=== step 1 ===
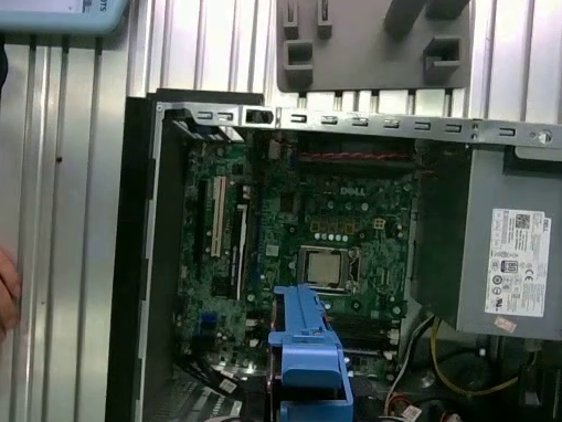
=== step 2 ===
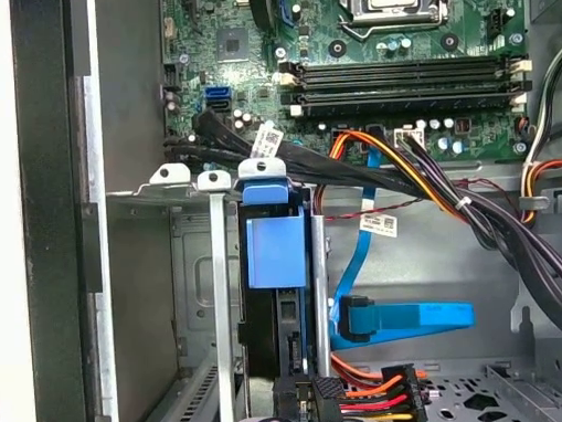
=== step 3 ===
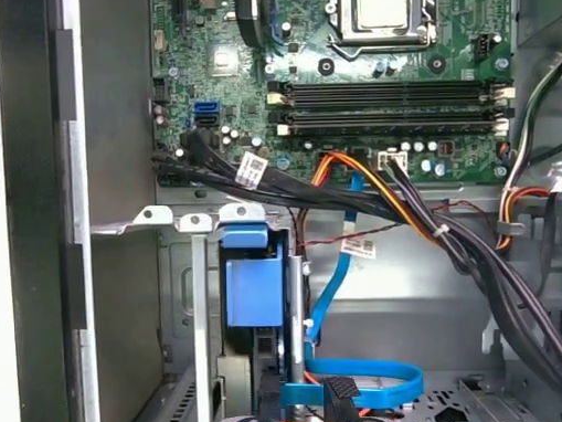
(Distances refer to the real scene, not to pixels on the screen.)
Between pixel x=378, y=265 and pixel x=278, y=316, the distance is 17 centimetres.
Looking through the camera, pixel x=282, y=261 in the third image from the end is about 47 centimetres away.
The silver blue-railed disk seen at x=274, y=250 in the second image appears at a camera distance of 16 centimetres.
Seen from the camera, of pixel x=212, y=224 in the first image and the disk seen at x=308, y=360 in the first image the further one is pixel x=212, y=224 in the first image.
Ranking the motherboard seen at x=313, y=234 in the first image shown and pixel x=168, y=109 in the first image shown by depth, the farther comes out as the motherboard seen at x=313, y=234 in the first image shown.
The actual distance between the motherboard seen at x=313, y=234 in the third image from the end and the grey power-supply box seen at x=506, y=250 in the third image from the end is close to 20 centimetres.
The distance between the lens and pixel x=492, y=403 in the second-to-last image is 26 centimetres.
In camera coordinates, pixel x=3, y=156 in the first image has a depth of 51 centimetres.
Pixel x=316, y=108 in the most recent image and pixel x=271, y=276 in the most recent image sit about 16 centimetres from each other.
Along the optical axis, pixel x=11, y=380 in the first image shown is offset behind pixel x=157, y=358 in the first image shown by 13 centimetres.
